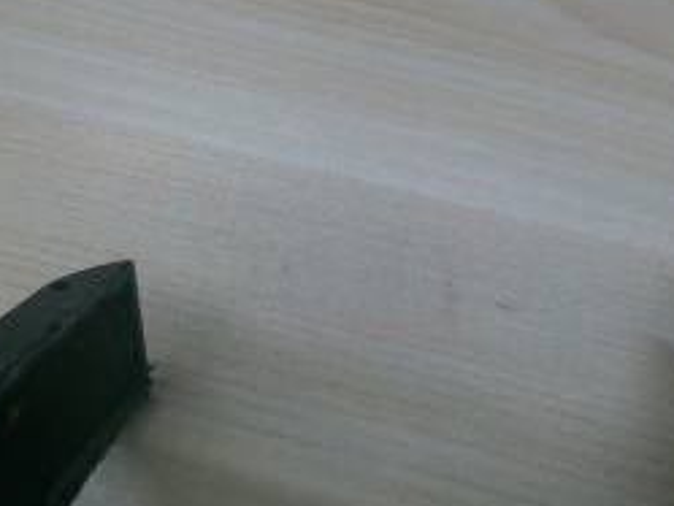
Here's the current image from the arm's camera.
**Question:** Find the depth of the spot at pixel (239, 231).
**Answer:** 4.4 inches

**Question:** How far away does the spot at pixel (255, 404) sit from the point where this was shot?
**Answer:** 3.9 inches

**Question:** Which is the more faraway one, the spot at pixel (534, 428) or the table at (372, 82)?
**Answer:** The table at (372, 82)

**Question:** From the camera, how far is the spot at pixel (315, 461)?
**Answer:** 3.7 inches

**Question:** What's the camera depth reading for the spot at pixel (74, 77)?
**Answer:** 5.1 inches

